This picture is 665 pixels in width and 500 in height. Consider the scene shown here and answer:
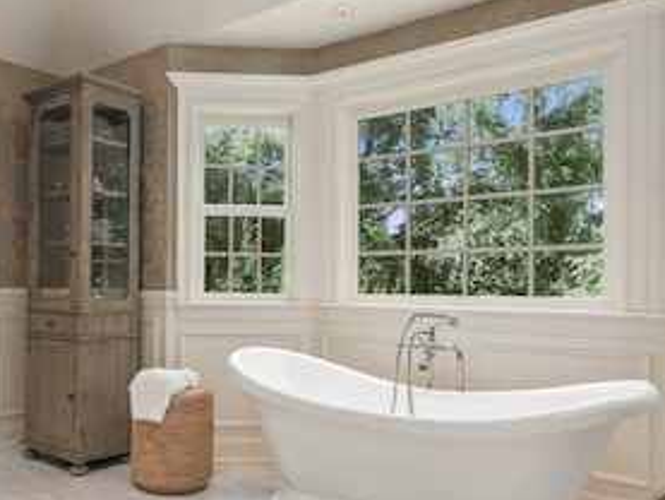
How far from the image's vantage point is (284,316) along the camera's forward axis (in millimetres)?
3876

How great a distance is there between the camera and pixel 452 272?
147 inches

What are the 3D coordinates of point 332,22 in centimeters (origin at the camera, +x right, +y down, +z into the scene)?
(-4, -120, 369)

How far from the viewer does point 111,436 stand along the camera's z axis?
139 inches

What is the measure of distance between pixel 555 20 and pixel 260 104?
1564 millimetres

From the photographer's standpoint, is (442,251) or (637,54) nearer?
(637,54)

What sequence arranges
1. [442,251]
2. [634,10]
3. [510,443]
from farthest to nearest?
1. [442,251]
2. [634,10]
3. [510,443]

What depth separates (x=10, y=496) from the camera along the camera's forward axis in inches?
115

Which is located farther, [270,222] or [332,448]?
[270,222]

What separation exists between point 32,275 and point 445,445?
2549 mm

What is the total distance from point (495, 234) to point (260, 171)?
138 centimetres

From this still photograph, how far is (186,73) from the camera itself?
3.84m

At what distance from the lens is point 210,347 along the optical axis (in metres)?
3.79

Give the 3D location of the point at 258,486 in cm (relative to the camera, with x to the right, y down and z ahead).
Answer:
(-40, 122, 334)

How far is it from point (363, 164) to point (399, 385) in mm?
1386

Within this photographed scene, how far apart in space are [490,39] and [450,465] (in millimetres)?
2089

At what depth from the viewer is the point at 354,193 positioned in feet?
13.1

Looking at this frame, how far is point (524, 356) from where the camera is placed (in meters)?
3.32

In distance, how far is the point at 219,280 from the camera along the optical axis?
3936mm

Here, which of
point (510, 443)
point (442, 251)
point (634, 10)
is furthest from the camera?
point (442, 251)

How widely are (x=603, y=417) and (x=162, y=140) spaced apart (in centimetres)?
270

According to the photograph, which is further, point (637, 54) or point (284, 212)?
point (284, 212)

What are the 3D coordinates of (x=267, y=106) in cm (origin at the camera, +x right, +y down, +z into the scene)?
(-42, -84, 399)
